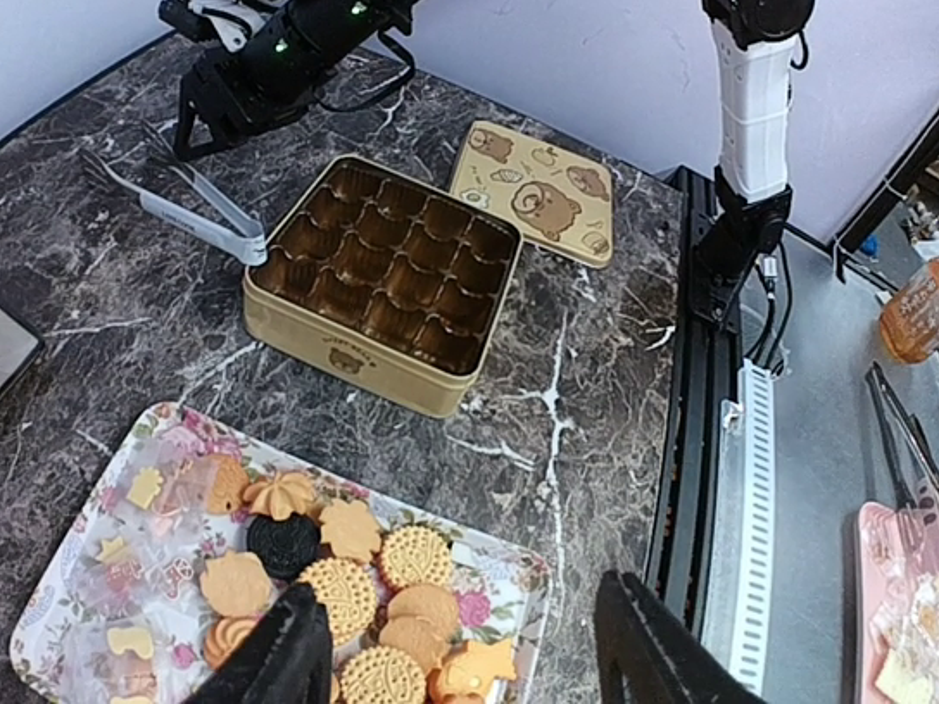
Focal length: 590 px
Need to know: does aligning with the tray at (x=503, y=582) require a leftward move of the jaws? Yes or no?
no
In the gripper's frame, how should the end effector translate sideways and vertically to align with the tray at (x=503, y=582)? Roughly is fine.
Move the gripper 3 centimetres right and 24 centimetres down.
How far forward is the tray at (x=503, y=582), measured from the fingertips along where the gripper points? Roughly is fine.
Looks like 19 centimetres.
